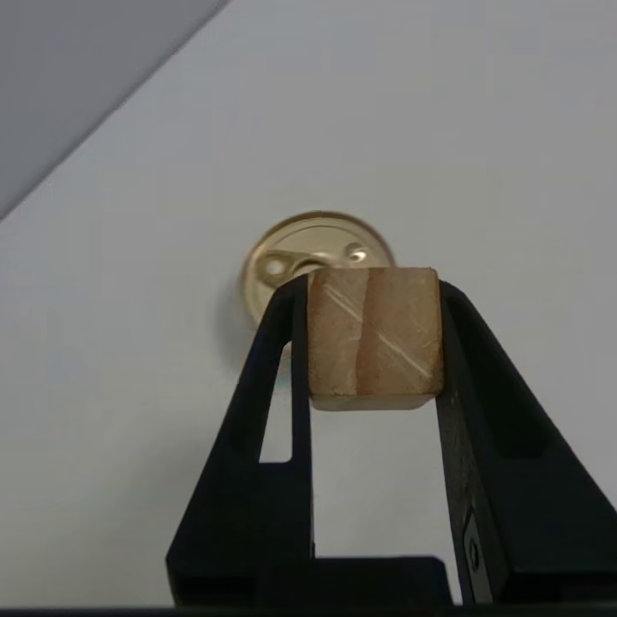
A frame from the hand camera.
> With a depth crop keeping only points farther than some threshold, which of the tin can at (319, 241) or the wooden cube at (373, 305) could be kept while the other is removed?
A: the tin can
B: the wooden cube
A
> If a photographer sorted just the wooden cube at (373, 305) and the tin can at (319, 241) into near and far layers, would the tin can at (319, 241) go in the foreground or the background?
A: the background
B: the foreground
A
